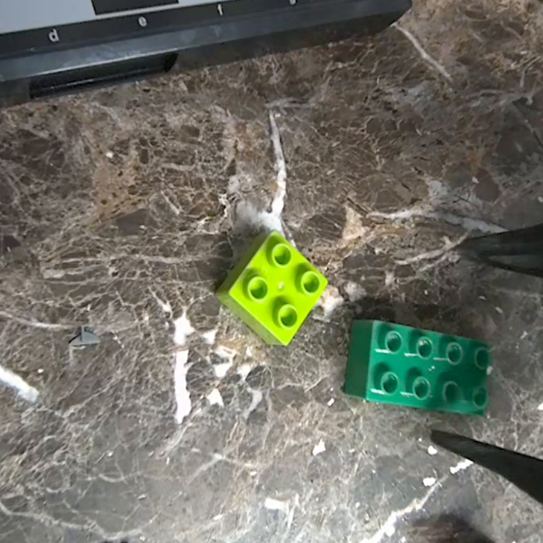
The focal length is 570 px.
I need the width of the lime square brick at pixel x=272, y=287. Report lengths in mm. 34
